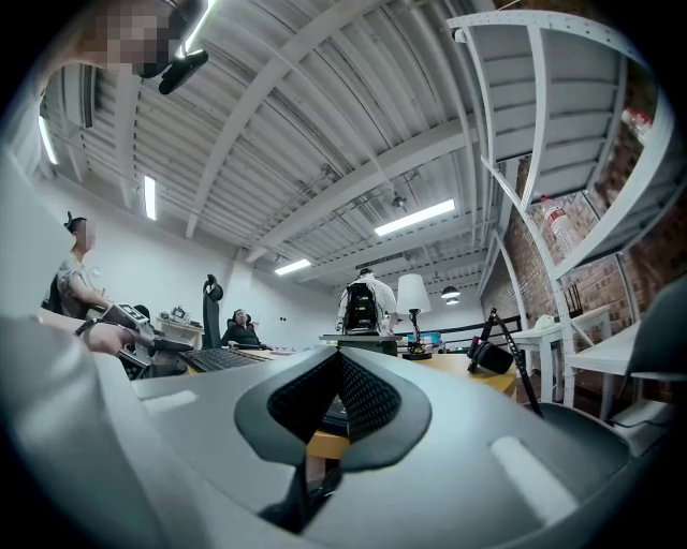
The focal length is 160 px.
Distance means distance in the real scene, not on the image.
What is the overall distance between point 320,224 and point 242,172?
5.986ft

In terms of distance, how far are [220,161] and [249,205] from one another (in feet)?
3.72

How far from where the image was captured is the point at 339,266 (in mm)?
4630

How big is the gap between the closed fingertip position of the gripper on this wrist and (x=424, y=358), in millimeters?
666

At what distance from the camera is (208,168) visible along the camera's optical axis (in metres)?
1.83

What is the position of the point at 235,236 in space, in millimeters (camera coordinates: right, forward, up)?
(-2836, 3792, 935)

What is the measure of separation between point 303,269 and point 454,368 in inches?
208.54

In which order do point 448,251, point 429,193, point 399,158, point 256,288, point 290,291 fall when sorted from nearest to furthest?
point 399,158
point 429,193
point 448,251
point 256,288
point 290,291

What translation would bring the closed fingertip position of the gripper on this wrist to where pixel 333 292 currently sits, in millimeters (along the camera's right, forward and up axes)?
(-366, 6386, -783)

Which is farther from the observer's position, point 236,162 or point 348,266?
point 348,266

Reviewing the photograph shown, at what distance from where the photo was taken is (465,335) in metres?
4.25

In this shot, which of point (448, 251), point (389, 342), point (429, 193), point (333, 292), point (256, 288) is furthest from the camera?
point (333, 292)

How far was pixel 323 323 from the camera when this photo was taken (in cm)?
580.5

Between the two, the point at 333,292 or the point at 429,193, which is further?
the point at 333,292

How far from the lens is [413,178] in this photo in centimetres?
227.7

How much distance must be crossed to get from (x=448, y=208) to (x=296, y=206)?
8.535 feet

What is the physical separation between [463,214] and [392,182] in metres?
1.82

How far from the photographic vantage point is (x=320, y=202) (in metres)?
2.51

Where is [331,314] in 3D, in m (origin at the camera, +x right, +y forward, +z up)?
(-0.442, 6.152, -1.681)

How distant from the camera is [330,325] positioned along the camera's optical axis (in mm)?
5987

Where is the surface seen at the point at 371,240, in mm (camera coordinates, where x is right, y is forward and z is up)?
(721, 3885, 759)

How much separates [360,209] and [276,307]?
3771mm

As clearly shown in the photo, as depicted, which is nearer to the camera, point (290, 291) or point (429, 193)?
point (429, 193)

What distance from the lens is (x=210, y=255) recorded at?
3.62m

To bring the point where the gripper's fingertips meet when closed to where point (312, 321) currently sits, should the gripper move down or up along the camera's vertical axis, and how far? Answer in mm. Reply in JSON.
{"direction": "down", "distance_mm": 1716}

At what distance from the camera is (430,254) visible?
13.086ft

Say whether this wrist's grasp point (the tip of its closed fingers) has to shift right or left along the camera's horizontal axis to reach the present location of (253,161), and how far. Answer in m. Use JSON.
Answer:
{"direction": "left", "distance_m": 1.370}
